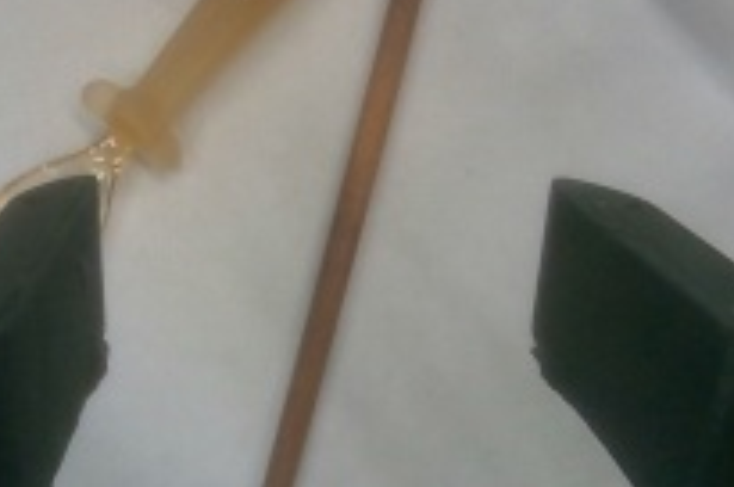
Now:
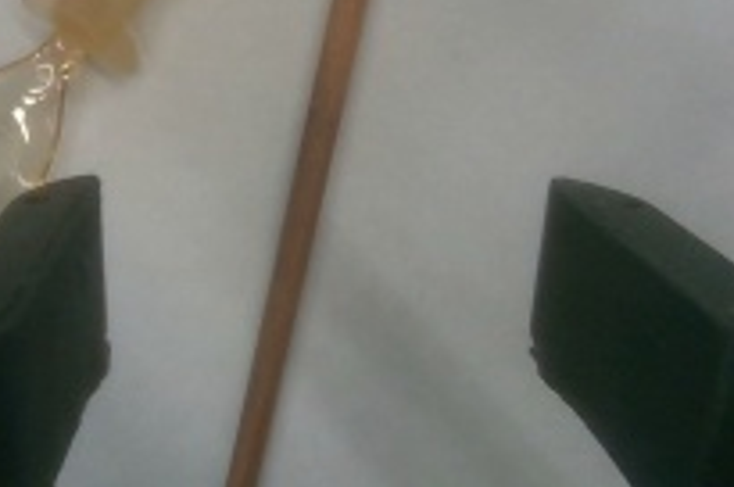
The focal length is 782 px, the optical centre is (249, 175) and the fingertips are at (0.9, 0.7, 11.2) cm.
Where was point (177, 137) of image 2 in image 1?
[213, 231]
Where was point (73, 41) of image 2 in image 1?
[124, 138]
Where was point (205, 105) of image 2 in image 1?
[240, 203]
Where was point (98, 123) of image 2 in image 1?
[141, 214]
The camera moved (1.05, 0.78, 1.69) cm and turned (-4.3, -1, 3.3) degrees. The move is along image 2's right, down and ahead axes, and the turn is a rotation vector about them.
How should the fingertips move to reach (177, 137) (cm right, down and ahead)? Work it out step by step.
Match in image 1: (213, 231)
Lens distortion: small
With the camera's turn undone = (213, 231) rotated by (4.3, 1, -3.3) degrees = (228, 174)
Disparity in x = 228 - 177 = 51 px
Pixels from centre = 228 - 249 = -21 px
Depth = (focal length · move right - pixels from centre · move ahead) / disparity = (782 · 1.05 - (-21) · 1.69) / 51 = (821.1 - (-35.49)) / 51 = 856.59 / 51 = 16.8 cm
Right of the camera = (x - centre x) · depth / focal length = (177 - 249) · 16.8 / 782 = -1.5 cm
Down from the camera = (y - centre y) · depth / focal length = (137 - 175) · 16.8 / 782 = -0.8 cm
From the fingertips = (right, down, depth) - fingertips = (-1.5, -0.8, 16.8) - (0.9, 0.7, 11.2) = (-2.4, -1.5, 5.6) cm
Between the fingers? no
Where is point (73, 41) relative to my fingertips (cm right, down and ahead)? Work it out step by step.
Match in image 1: (124, 138)
Lens distortion: small
With the camera's turn undone = (124, 138) rotated by (4.3, 1, -3.3) degrees = (134, 86)
Disparity in x = 134 - 73 = 61 px
Pixels from centre = 134 - 249 = -115 px
Depth = (focal length · move right - pixels from centre · move ahead) / disparity = (782 · 1.05 - (-115) · 1.69) / 61 = (821.1 - (-194.35)) / 61 = 1015.45 / 61 = 16.6 cm
Right of the camera = (x - centre x) · depth / focal length = (73 - 249) · 16.6 / 782 = -3.7 cm
Down from the camera = (y - centre y) · depth / focal length = (41 - 175) · 16.6 / 782 = -2.8 cm
From the fingertips = (right, down, depth) - fingertips = (-3.7, -2.8, 16.6) - (0.9, 0.7, 11.2) = (-4.6, -3.5, 5.4) cm
Between the fingers? no
